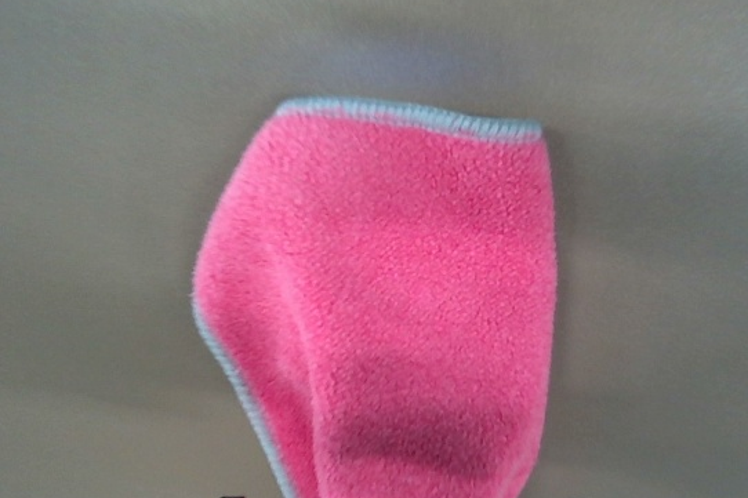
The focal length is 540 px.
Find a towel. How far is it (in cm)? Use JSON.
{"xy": [376, 272], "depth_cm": 16.7}
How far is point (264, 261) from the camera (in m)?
0.170
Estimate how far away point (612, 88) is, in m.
0.159
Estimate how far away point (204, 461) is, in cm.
22.3
